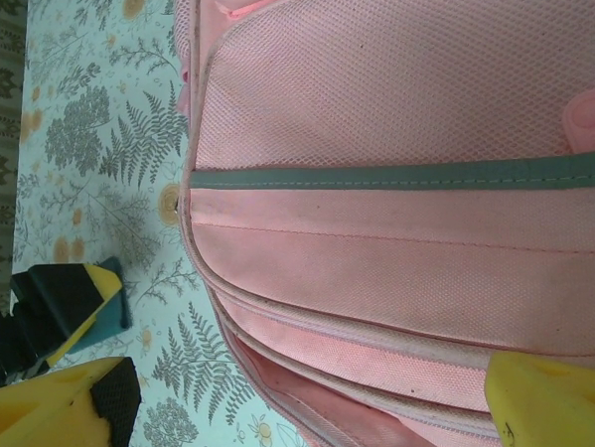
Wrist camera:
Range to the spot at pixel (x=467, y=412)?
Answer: Looks like 12.7 cm.
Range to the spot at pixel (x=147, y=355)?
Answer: Looks like 37.1 cm.
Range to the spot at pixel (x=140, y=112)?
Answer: Looks like 40.1 cm.
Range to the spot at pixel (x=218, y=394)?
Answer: Looks like 31.6 cm.
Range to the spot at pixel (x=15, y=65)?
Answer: Looks like 64.2 cm.
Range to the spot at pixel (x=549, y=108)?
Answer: Looks like 11.4 cm.
